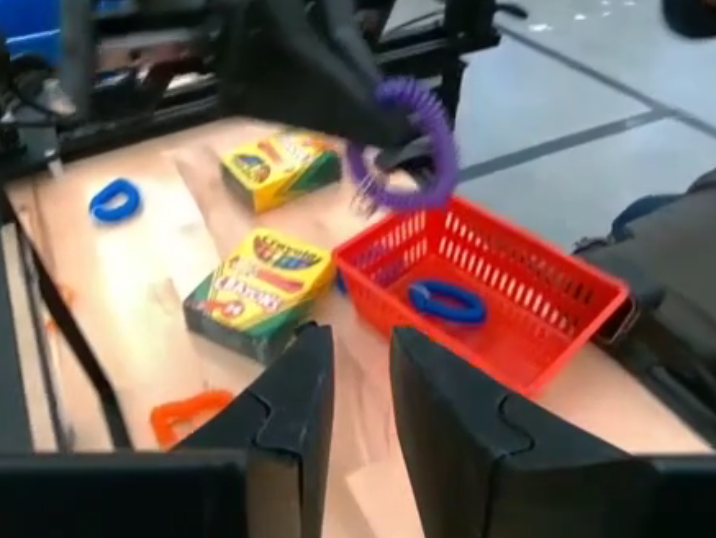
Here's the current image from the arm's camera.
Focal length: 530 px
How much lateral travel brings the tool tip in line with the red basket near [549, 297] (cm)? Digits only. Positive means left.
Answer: -14.9
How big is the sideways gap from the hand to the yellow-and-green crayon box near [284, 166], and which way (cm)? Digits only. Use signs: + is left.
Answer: +4.1
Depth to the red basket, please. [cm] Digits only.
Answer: 36.1
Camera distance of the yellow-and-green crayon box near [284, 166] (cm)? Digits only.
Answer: 48.8
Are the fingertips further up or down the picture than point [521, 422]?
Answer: up
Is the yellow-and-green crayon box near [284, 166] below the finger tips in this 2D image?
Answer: no
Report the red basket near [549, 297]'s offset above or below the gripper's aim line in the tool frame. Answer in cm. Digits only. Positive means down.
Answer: +9.2
